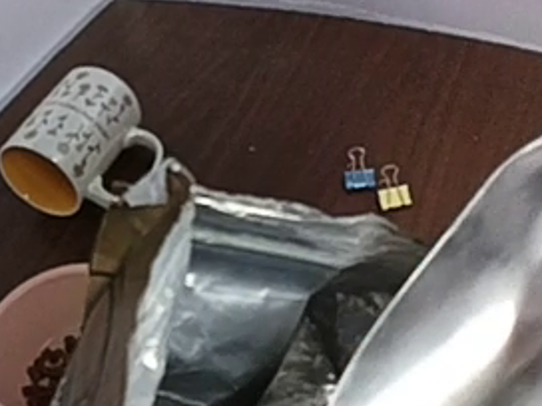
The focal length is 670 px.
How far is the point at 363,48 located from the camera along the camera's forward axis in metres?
0.725

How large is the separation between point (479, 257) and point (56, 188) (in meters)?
0.510

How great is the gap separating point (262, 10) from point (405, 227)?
0.386m

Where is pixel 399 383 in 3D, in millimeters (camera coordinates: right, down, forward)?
(27, 36, 131)

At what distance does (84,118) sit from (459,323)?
1.589ft

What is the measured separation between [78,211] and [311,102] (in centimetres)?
25.1

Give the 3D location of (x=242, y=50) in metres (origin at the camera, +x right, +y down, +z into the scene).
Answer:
(-0.030, -0.172, 0.748)

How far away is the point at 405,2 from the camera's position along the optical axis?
79.6cm

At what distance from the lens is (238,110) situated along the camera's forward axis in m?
0.671

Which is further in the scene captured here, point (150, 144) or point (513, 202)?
point (150, 144)

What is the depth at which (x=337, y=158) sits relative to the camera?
0.605m

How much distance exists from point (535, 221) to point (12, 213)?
55.6 centimetres

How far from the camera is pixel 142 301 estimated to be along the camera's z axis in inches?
4.96

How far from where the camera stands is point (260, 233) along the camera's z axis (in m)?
0.170

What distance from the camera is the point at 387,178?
58.0 cm

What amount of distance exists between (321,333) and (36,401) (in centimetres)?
33.8

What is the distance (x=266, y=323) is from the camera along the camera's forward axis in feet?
0.612

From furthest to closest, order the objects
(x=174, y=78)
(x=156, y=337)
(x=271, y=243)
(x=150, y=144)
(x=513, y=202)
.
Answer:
(x=174, y=78)
(x=150, y=144)
(x=271, y=243)
(x=513, y=202)
(x=156, y=337)

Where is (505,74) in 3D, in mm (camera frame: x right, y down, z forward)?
(246, -137, 672)

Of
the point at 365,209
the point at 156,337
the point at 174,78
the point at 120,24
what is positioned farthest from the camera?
the point at 120,24

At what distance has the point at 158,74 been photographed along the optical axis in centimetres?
73.5

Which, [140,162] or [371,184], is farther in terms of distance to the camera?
[140,162]
